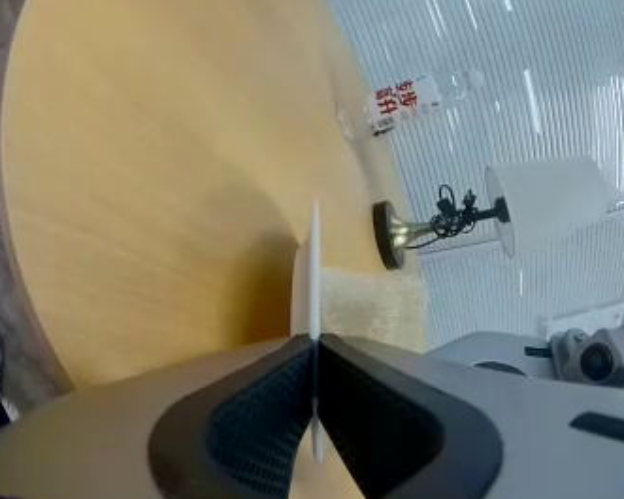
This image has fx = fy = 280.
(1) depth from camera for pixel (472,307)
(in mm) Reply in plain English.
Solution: 1193 millimeters from the camera.
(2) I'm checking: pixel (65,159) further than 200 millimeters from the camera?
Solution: nope
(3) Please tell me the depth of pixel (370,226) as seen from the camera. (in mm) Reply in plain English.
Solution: Roughly 473 millimeters.
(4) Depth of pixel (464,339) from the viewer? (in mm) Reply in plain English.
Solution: 150 millimeters from the camera.
